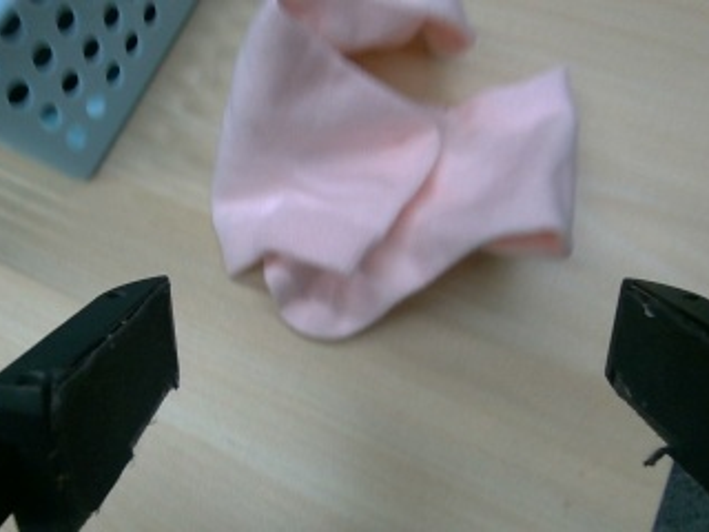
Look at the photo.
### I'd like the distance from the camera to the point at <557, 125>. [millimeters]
196 millimeters

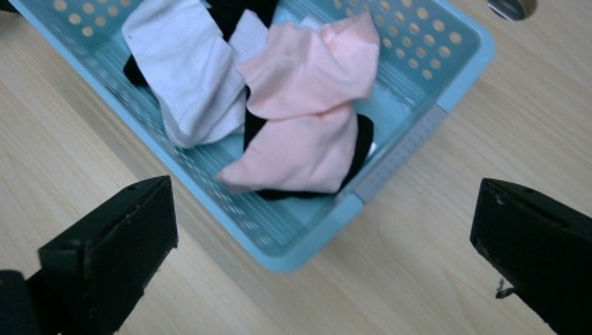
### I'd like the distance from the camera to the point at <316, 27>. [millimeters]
288 millimeters

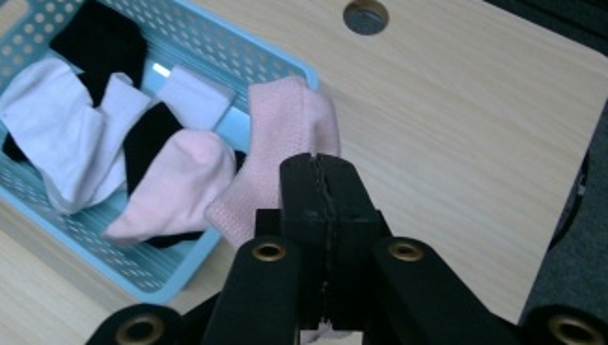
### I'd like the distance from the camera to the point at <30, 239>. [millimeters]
347 millimeters

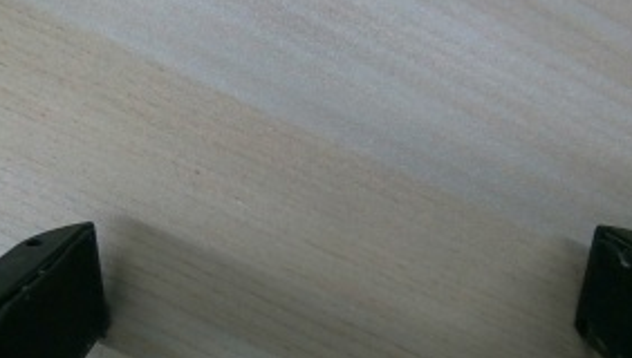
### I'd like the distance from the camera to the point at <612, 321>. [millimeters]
80 millimeters

